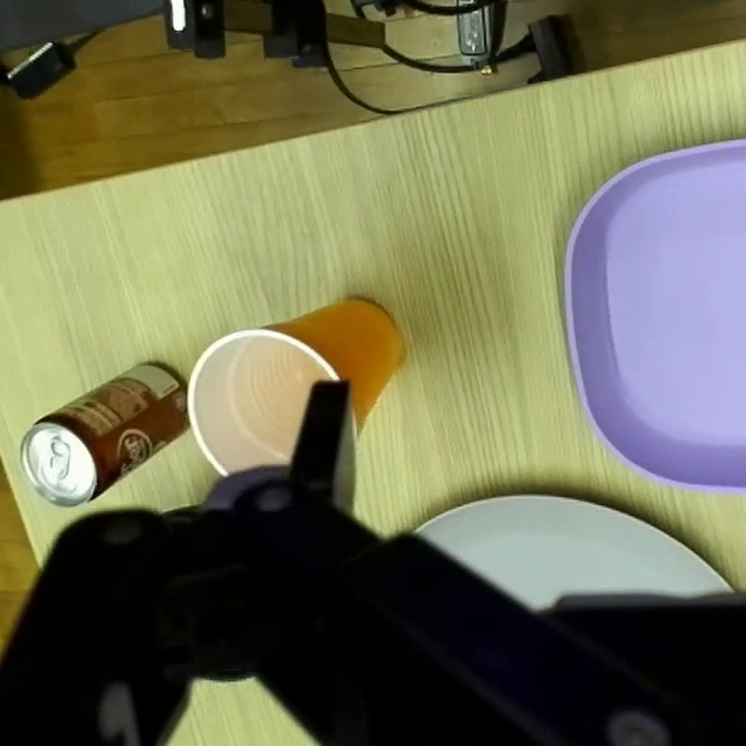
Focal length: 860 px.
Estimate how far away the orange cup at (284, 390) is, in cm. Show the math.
Real span ≈ 12.8 cm
Endpoints: (190, 418), (402, 356)
Span in the image = √((402 - 190)² + (418 - 356)²) = 221 px
Distance from the camera = focal length × real span / span in the image = 860 × 12.8 / 221 = 49.8 cm
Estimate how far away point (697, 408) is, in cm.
47.9
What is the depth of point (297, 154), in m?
0.512
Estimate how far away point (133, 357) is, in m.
0.593
